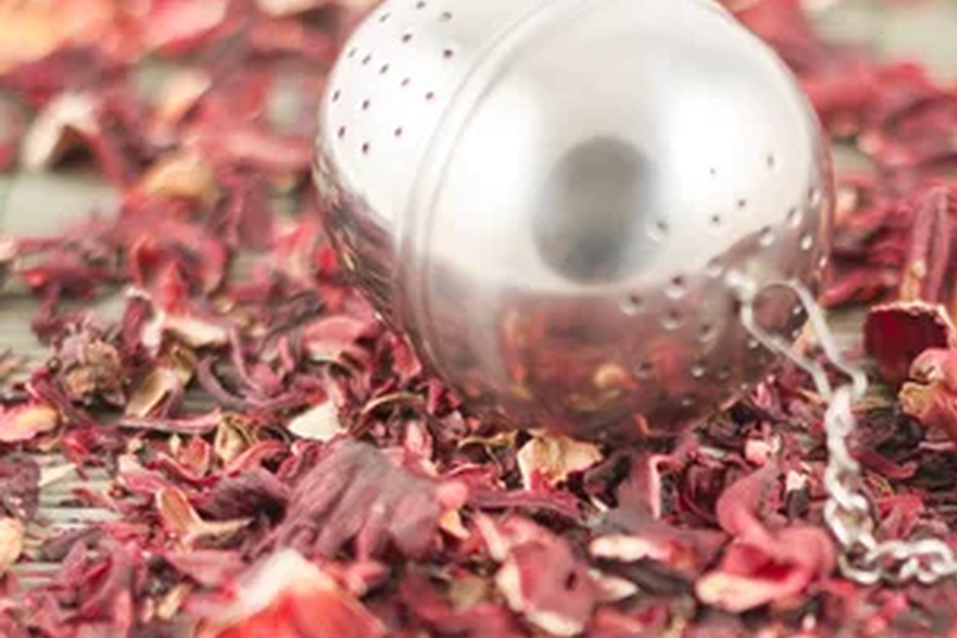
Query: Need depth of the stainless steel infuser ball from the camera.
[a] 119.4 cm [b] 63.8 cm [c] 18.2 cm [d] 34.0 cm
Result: [d]
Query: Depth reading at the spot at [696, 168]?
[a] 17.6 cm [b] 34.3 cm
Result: [b]
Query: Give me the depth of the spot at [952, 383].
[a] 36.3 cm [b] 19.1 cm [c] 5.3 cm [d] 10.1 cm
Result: [a]
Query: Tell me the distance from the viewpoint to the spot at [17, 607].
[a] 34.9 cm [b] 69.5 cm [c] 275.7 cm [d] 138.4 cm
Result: [a]
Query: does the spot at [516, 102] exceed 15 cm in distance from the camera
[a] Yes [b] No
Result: [a]
